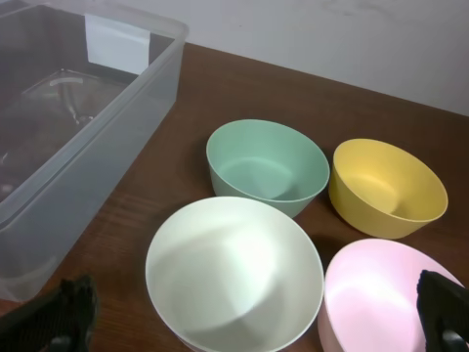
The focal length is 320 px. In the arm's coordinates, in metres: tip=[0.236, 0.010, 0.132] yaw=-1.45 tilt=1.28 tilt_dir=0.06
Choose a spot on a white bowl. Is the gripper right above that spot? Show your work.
White bowl: at (234, 272)
Where the gripper would land: below the picture
Error right in the picture ≈ 0.015 m
Error up in the picture ≈ 0.093 m
Picture right, in the arm's axes = (cos(yaw), sin(yaw)) = (cos(-1.45), sin(-1.45)) = (0.121, -0.993)
Picture up, in the arm's axes = (-sin(yaw), cos(yaw)) = (0.993, 0.121)
Move = error right * picture right + error up * picture up = 0.015 * (0.121, -0.993) + 0.093 * (0.993, 0.121) = (0.094, -0.004) m
Target = tip + move = (0.236, 0.010) + (0.094, -0.004) = (0.330, 0.006) m
Distance to move = sqrt(0.094^2 + (-0.004)^2) = 0.094 m
Lined up (within 0.02 m)? 0.094 >= 0.02, so no
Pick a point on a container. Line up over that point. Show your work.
Container: at (61, 67)
Where the gripper would land: below the picture
Error right in the picture ≈ -0.232 m
Error up in the picture ≈ 0.356 m
Picture right, in the arm's axes = (cos(yaw), sin(yaw)) = (cos(-1.45), sin(-1.45)) = (0.121, -0.993)
Picture up, in the arm's axes = (-sin(yaw), cos(yaw)) = (0.993, 0.121)
Move = error right * picture right + error up * picture up = -0.232 * (0.121, -0.993) + 0.356 * (0.993, 0.121) = (0.325, 0.273) m
Target = tip + move = (0.236, 0.010) + (0.325, 0.273) = (0.561, 0.283) m
Distance to move = sqrt(0.325^2 + 0.273^2) = 0.424 m
Lined up before the move (within 0.02 m)? 0.424 >= 0.02, so no
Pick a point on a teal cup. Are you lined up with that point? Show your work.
Teal cup: at (269, 165)
Where the gripper would land: below the picture
Error right in the picture ≈ 0.048 m
Error up in the picture ≈ 0.232 m
Picture right, in the arm's axes = (cos(yaw), sin(yaw)) = (cos(-1.45), sin(-1.45)) = (0.121, -0.993)
Picture up, in the arm's axes = (-sin(yaw), cos(yaw)) = (0.993, 0.121)
Move = error right * picture right + error up * picture up = 0.048 * (0.121, -0.993) + 0.232 * (0.993, 0.121) = (0.236, -0.020) m
Target = tip + move = (0.236, 0.010) + (0.236, -0.020) = (0.472, -0.010) m
Distance to move = sqrt(0.236^2 + (-0.020)^2) = 0.237 m
Lined up (within 0.02 m)? 0.237 >= 0.02, so no
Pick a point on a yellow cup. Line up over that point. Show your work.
Yellow cup: at (388, 197)
Where the gripper would land: below the picture
Error right in the picture ≈ 0.192 m
Error up in the picture ≈ 0.213 m
Picture right, in the arm's axes = (cos(yaw), sin(yaw)) = (cos(-1.45), sin(-1.45)) = (0.121, -0.993)
Picture up, in the arm's axes = (-sin(yaw), cos(yaw)) = (0.993, 0.121)
Move = error right * picture right + error up * picture up = 0.192 * (0.121, -0.993) + 0.213 * (0.993, 0.121) = (0.235, -0.165) m
Target = tip + move = (0.236, 0.010) + (0.235, -0.165) = (0.471, -0.155) m
Distance to move = sqrt(0.235^2 + (-0.165)^2) = 0.287 m
Lined up before the move (within 0.02 m)? 0.287 >= 0.02, so no
